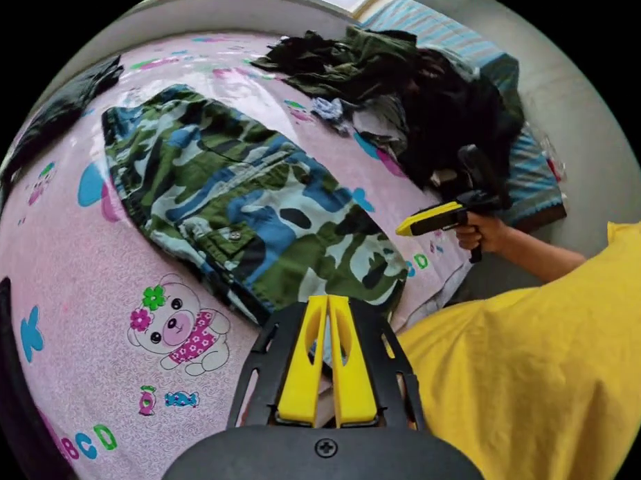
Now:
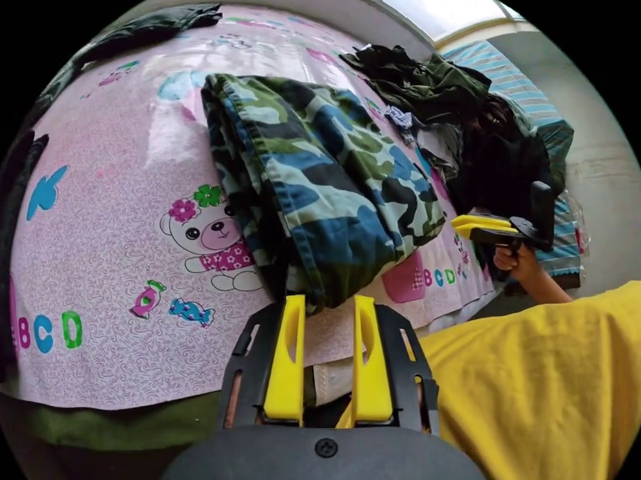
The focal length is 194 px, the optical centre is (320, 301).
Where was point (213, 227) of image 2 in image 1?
[169, 325]
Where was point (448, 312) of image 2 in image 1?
[427, 298]
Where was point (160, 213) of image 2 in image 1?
[124, 329]
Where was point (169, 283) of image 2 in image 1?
[156, 383]
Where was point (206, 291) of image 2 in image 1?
[185, 380]
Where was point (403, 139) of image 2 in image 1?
[337, 131]
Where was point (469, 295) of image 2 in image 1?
[450, 267]
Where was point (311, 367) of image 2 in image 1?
hidden
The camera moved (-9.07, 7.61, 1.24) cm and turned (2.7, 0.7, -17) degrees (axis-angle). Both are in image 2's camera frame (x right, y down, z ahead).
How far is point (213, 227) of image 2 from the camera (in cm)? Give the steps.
Same point in image 1: (169, 325)
Lens distortion: too large to triangulate
Depth ≈ 22.1 cm
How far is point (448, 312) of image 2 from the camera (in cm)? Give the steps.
Same point in image 1: (427, 298)
Lens distortion: too large to triangulate
Depth ≈ 49.2 cm
